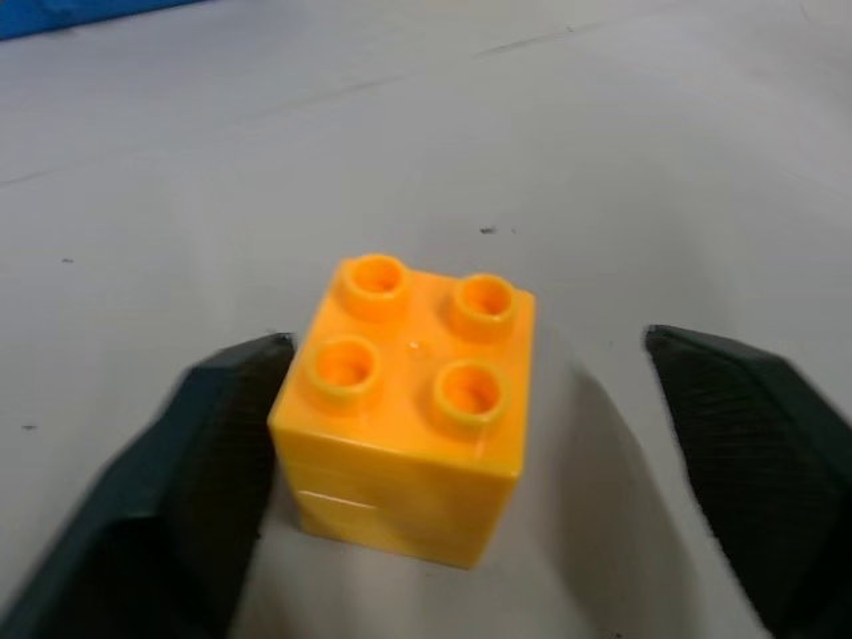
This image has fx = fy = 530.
**Question:** The cube at (406, 414) — depth, in m? Answer in a sentence.
**Answer:** Seen from the camera, the cube at (406, 414) lies at a depth of 0.072 m.

**Question:** Is the cube at (406, 414) small enough across to fit a 0.06 m opening? Return a boolean.
**Answer:** true

